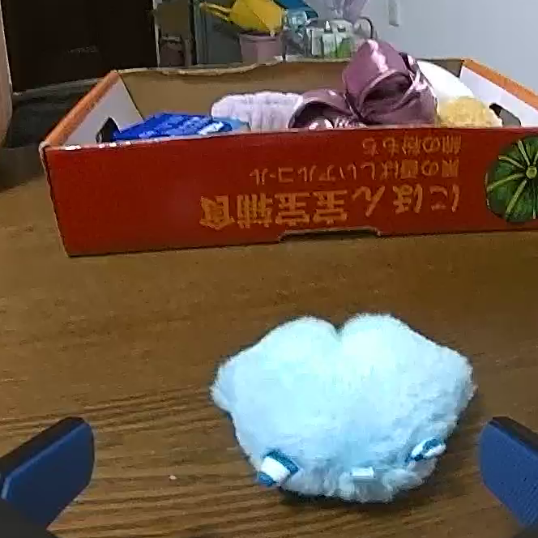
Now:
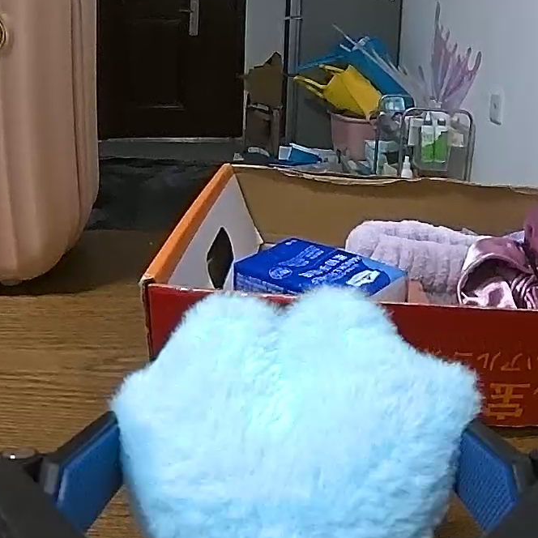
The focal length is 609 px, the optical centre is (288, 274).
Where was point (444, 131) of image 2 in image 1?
[345, 38]
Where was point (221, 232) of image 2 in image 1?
[109, 119]
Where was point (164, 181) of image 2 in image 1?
hidden
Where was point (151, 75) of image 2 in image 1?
[62, 22]
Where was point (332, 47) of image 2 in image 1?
out of view
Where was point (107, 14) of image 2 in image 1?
out of view
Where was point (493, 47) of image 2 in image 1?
out of view
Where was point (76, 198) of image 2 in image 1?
out of view
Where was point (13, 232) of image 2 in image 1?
out of view
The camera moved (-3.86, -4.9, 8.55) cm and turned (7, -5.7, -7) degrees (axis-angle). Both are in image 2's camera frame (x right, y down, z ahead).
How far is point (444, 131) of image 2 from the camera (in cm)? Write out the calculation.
Match in image 1: (345, 38)
Lens distortion: too large to triangulate
Depth by eye: about 183.8 cm
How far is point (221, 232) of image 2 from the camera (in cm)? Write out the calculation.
Match in image 1: (109, 119)
Lens distortion: too large to triangulate
Depth by eye: about 37.7 cm
